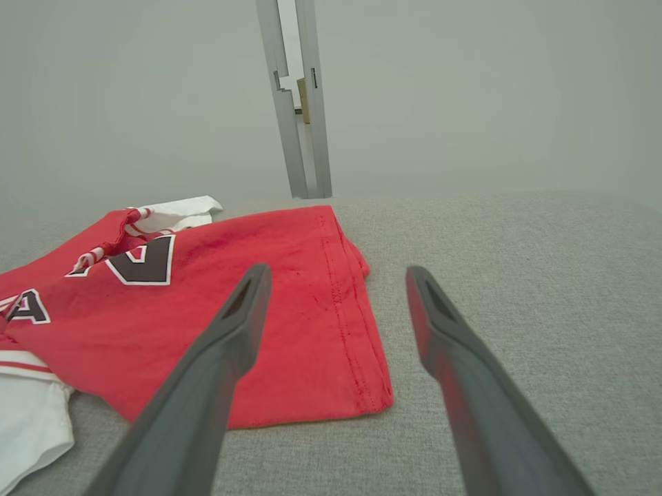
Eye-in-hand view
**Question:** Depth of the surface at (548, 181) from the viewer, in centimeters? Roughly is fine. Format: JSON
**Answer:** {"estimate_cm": 72}

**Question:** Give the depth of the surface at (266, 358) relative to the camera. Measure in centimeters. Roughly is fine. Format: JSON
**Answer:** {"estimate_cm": 22}

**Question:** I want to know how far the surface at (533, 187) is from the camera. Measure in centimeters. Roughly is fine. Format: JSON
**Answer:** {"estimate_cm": 73}

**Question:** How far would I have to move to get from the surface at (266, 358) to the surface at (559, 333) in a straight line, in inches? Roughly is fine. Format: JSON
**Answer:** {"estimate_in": 8}

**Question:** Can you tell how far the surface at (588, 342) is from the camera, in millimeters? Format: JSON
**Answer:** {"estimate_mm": 223}

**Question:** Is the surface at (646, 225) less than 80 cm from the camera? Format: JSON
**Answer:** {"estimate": true}

